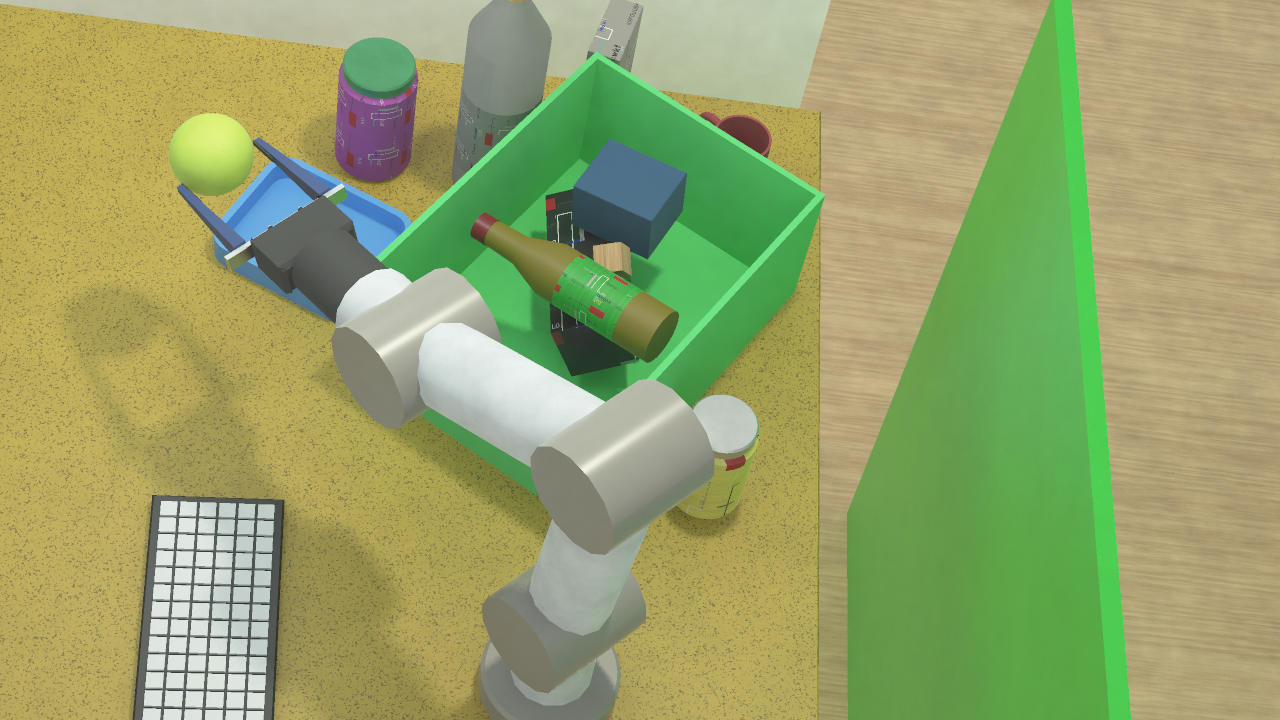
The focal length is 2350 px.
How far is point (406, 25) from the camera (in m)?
2.95
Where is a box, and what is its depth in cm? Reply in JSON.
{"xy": [628, 198], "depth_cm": 244.1}
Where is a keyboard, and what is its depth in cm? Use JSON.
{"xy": [210, 609], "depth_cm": 226.9}
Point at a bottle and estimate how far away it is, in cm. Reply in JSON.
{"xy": [583, 289], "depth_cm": 236.4}
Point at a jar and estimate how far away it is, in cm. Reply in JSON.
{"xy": [730, 453], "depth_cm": 232.4}
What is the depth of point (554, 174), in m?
2.64
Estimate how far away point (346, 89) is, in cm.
251.8
